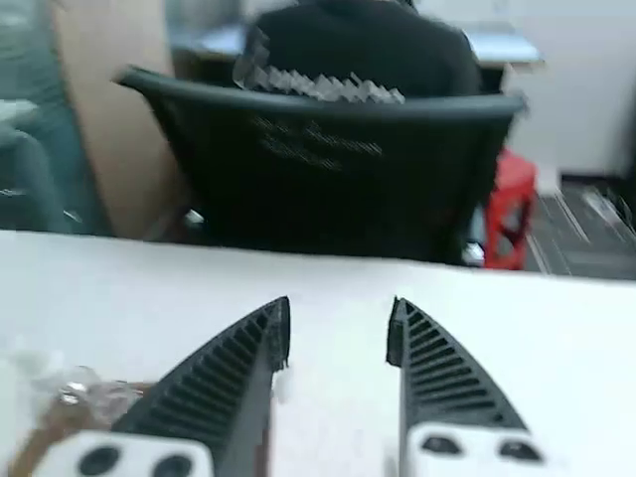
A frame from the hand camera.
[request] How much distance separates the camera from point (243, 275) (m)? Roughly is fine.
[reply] Somewhere near 0.54m.
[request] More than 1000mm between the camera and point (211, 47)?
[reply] yes
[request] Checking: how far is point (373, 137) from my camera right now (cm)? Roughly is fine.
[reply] Depth: 54cm.
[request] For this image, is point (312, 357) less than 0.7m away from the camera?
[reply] yes
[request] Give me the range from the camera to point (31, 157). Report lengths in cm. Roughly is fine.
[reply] Its depth is about 105cm.
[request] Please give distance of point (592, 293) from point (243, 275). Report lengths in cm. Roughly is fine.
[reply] Somewhere around 41cm.
